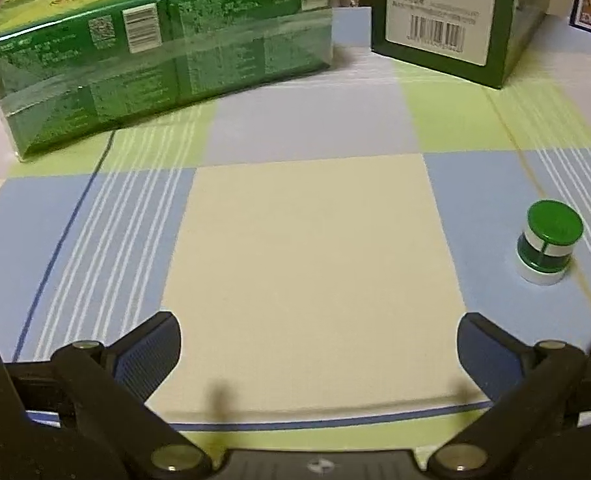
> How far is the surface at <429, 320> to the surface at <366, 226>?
~6.9 cm
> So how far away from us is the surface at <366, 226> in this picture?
~26.4 cm
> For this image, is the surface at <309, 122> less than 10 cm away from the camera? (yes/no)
no
